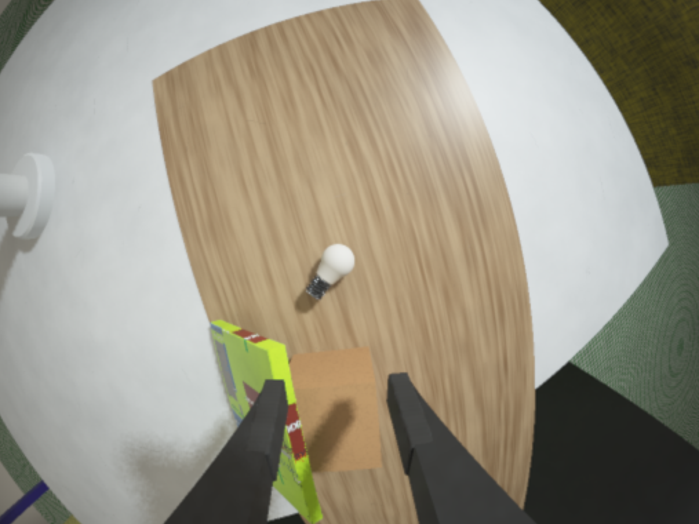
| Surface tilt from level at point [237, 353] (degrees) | 47 |
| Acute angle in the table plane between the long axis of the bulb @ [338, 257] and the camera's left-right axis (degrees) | 53 |
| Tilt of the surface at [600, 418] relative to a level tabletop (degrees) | 90 |
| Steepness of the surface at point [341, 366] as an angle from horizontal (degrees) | 90 |
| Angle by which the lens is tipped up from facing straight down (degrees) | 4 |
